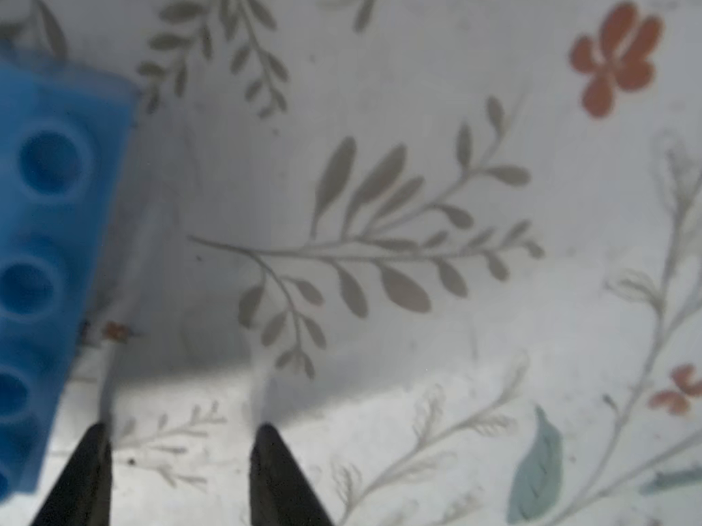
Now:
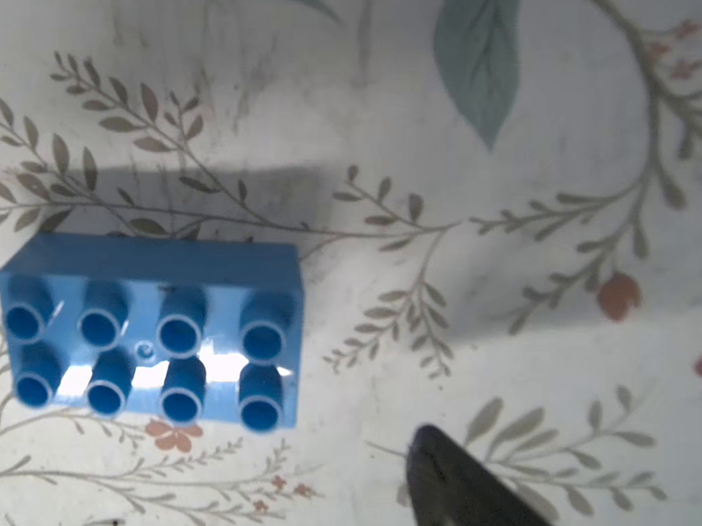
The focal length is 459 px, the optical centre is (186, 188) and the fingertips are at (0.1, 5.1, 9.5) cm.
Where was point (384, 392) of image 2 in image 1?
[202, 149]
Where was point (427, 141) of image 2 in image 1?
out of view
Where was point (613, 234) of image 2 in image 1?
out of view
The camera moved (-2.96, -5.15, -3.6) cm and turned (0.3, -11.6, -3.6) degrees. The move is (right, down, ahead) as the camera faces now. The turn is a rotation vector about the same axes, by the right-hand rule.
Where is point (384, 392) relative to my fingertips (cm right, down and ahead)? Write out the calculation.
Same point in image 1: (202, 149)
Lens distortion: small
With the camera's turn undone = (202, 149) rotated by (-0.3, 11.6, 3.6) degrees = (299, 154)
Parallax in y = 154 - 392 = -238 px
Pixels from centre = 154 - 188 = -34 px
Depth = (focal length * move down - pixels from centre * move ahead) / parallax = (459 * (-5.15) - (-34) * (-3.6)) / (-238) = (-2363.85 - 122.4) / (-238) = -2486.25 / (-238) = 10.4 cm
Right of the camera: about 4.5 cm
Down from the camera: about 4.3 cm
Offset = (right, down, depth) - fingertips = (4.5, 4.3, 10.4) - (0.1, 5.1, 9.5) = (4.4, -0.8, 0.9) cm
Between the fingers? maybe
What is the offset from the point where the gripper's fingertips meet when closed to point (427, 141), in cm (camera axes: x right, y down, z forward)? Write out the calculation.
Same point in image 1: out of view, so can't triangulate
Depth: about 9.2 cm
Right of the camera = (x - centre x) * depth / focal length = (427 - 186) * 9.2 / 459 = 4.8 cm
Down from the camera = (y - centre y) * depth / focal length = (141 - 188) * 9.2 / 459 = -0.9 cm
Offset = (right, down, depth) - fingertips = (4.8, -0.9, 9.2) - (0.1, 5.1, 9.5) = (4.7, -6.0, -0.3) cm
Between the fingers? no
